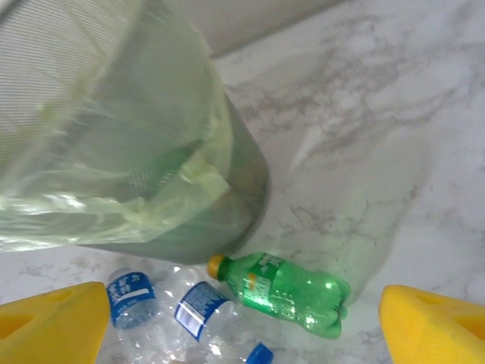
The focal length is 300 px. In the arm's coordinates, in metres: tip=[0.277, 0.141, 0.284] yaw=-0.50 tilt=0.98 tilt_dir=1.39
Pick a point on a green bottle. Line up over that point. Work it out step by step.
Green bottle: pixel (292, 292)
Where the gripper would land: (354, 326)
Gap right in the picture ≈ -0.048 m
Gap up in the picture ≈ 0.030 m
Picture right, in the arm's axes = (cos(yaw), sin(yaw)) = (cos(-0.50), sin(-0.50)) = (0.878, -0.479)
Picture up, in the arm's axes = (-sin(yaw), cos(yaw)) = (0.479, 0.878)
Move = gap right * picture right + gap up * picture up = -0.048 * (0.878, -0.479) + 0.030 * (0.479, 0.878) = (-0.028, 0.049) m
New position = tip + move = (0.277, 0.141) + (-0.028, 0.049) = (0.249, 0.190) m
Distance to move = sqrt((-0.028)^2 + 0.049^2) = 0.056 m
Lined up to begin with (within 0.02 m)? 0.056 >= 0.02, so no
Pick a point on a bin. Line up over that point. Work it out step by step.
Bin: pixel (151, 174)
Where the gripper would land: (354, 326)
Gap right in the picture ≈ -0.091 m
Gap up in the picture ≈ 0.088 m
Picture right, in the arm's axes = (cos(yaw), sin(yaw)) = (cos(-0.50), sin(-0.50)) = (0.878, -0.479)
Picture up, in the arm's axes = (-sin(yaw), cos(yaw)) = (0.479, 0.878)
Move = gap right * picture right + gap up * picture up = -0.091 * (0.878, -0.479) + 0.088 * (0.479, 0.878) = (-0.038, 0.121) m
New position = tip + move = (0.277, 0.141) + (-0.038, 0.121) = (0.239, 0.262) m
Distance to move = sqrt((-0.038)^2 + 0.121^2) = 0.127 m
Lined up to begin with (within 0.02 m)? 0.127 >= 0.02, so no
